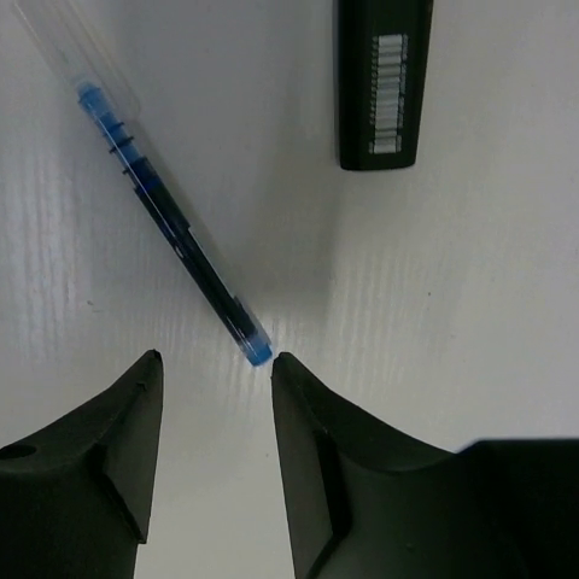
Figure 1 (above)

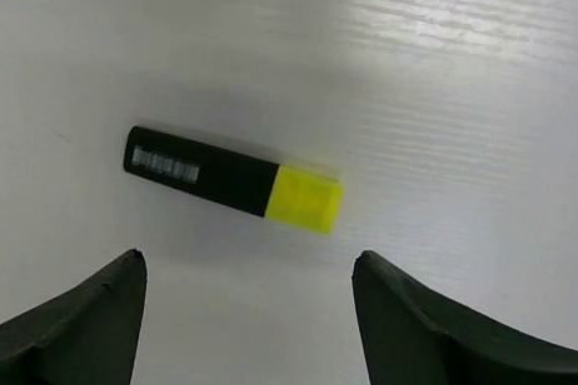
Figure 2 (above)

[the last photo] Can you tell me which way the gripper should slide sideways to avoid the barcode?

Right

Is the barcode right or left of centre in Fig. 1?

Right

